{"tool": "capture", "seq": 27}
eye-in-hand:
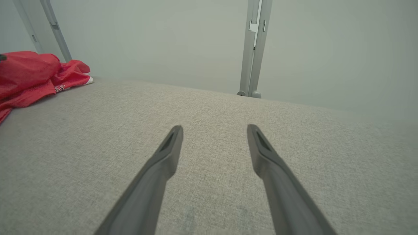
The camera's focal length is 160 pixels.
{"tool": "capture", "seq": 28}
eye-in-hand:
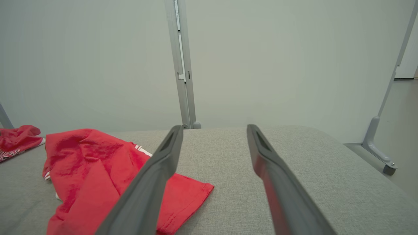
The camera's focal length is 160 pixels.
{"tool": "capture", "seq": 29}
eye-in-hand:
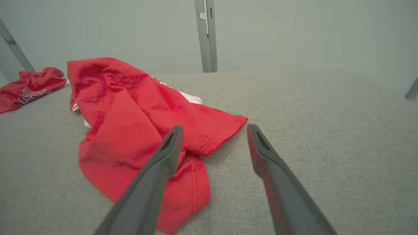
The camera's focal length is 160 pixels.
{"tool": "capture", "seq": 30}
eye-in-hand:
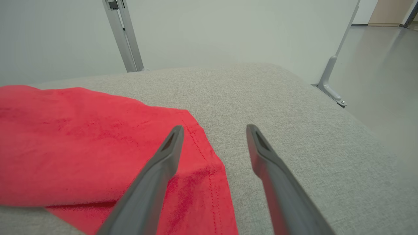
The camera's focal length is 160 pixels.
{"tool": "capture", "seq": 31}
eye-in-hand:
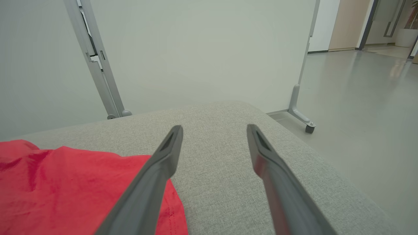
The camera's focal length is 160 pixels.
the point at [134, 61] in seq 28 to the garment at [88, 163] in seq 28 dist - 0.56m.
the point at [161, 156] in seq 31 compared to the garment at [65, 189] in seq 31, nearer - The point at [161, 156] in seq 31.
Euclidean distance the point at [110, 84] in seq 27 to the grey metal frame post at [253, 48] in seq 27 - 0.49m.
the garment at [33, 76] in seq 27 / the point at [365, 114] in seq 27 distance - 0.99m.
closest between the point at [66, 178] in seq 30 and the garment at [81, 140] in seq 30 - The point at [66, 178] in seq 30.
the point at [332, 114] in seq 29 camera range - 0.25m.
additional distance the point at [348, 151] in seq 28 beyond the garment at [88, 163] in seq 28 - 0.09m.
